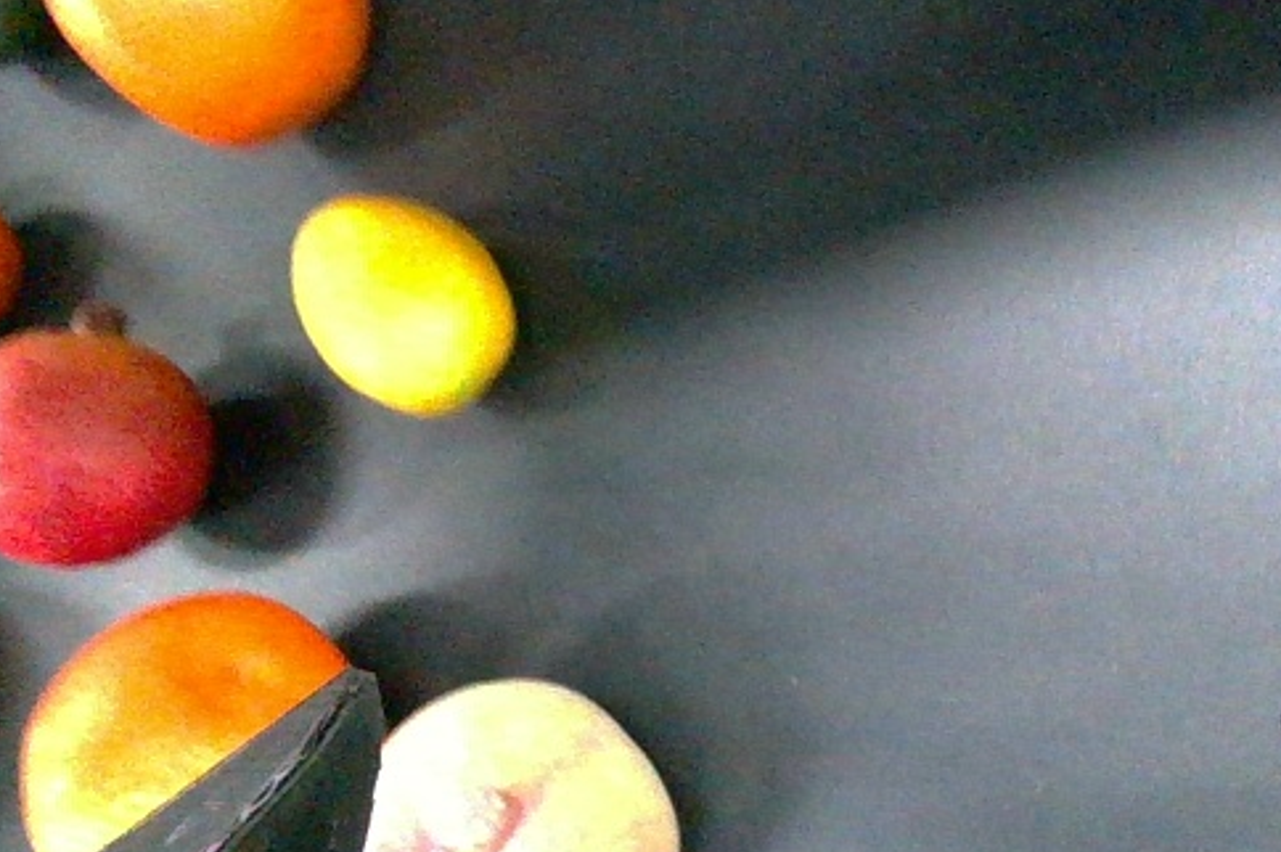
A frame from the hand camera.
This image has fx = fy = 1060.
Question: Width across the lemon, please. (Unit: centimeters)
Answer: 7.3 centimetres

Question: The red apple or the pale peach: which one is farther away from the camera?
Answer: The red apple

